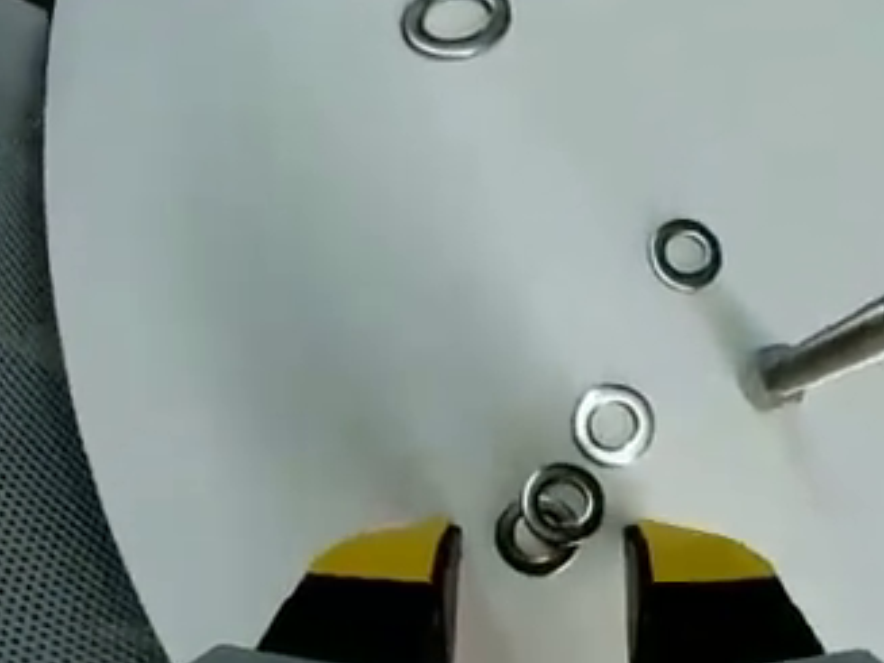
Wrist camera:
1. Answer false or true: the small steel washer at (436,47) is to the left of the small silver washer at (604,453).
true
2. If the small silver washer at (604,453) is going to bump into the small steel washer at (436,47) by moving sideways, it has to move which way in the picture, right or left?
left
